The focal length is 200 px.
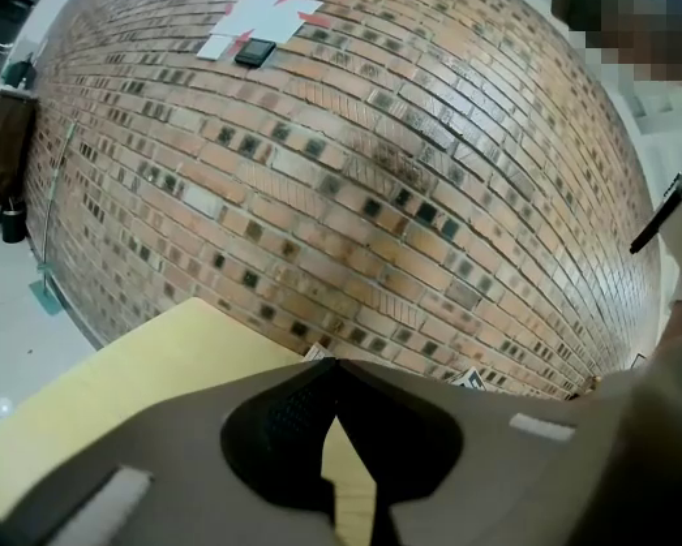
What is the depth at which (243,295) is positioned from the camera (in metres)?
0.490

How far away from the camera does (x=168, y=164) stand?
392 mm

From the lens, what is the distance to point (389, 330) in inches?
20.42

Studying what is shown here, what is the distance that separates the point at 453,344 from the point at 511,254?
315 millimetres

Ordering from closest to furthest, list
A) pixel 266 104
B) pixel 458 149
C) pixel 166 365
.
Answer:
pixel 166 365 < pixel 266 104 < pixel 458 149

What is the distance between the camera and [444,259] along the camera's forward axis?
470mm

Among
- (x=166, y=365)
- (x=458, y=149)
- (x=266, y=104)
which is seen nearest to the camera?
(x=166, y=365)

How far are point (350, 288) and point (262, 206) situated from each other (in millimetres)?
293

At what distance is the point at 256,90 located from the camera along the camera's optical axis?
35.3cm

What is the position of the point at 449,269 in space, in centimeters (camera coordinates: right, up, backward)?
(28.1, 0.9, -47.6)

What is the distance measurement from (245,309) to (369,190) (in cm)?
44.3

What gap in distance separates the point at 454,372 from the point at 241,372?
24.75 inches

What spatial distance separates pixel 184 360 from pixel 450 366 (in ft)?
2.360

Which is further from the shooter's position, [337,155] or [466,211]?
[466,211]

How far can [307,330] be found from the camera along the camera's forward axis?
517mm

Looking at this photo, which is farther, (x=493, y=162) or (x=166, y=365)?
(x=493, y=162)

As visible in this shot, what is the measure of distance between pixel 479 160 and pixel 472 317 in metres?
0.430

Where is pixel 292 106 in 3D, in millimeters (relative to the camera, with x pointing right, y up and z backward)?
(-111, 396, -370)

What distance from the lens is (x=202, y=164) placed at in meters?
0.399

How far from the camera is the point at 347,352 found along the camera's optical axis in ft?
1.757

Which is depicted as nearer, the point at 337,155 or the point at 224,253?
the point at 337,155

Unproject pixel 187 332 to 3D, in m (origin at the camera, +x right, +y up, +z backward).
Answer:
(-0.351, -0.141, -0.369)

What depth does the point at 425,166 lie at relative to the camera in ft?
1.348
